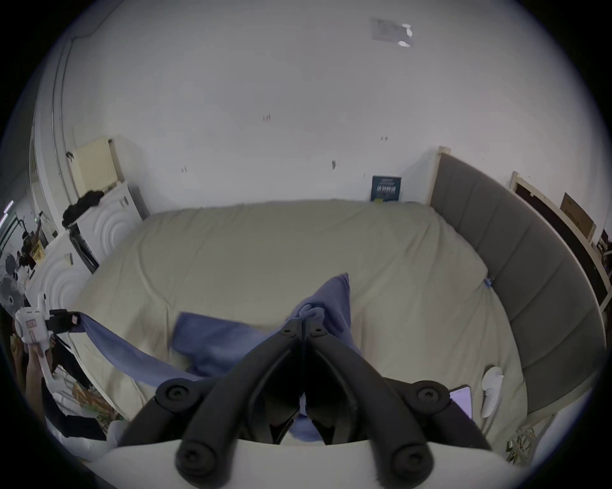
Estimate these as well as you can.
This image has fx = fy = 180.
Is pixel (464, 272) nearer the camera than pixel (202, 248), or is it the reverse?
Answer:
pixel (464, 272)
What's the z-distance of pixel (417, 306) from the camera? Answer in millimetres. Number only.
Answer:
419
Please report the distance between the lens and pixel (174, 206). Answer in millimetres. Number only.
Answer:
1179
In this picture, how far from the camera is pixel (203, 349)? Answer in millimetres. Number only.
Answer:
350
